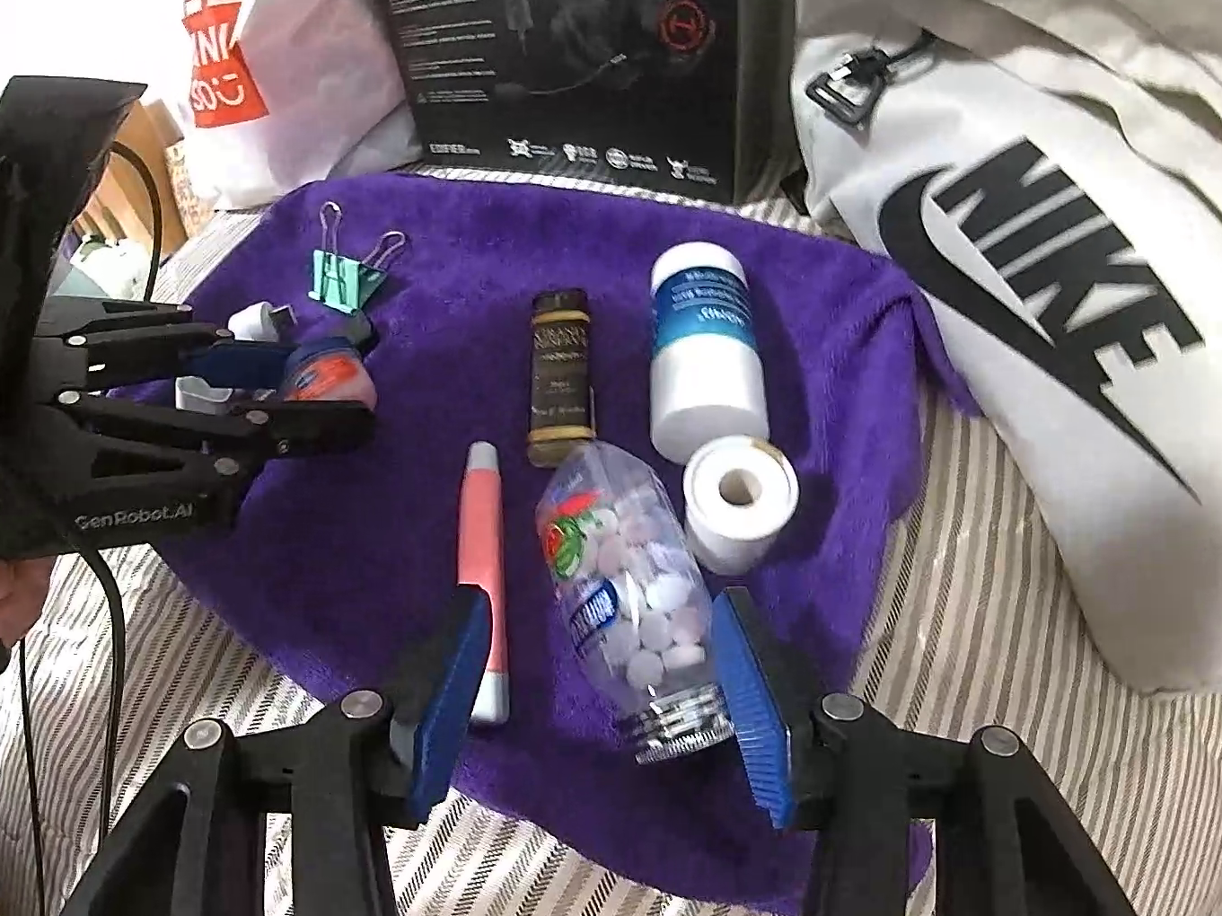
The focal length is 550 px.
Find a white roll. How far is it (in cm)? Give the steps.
Position in the image: (742, 489)
Opposite edges: (686, 505), (796, 505)
Size in the image = 796 - 686 = 110 px
Real size ~ 2.9 cm
Depth = focal length * real size / size in the image = 550 * 2.9 / 110 = 14.5 cm
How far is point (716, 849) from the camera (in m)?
0.110
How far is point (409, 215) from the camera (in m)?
0.254
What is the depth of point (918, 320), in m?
0.163
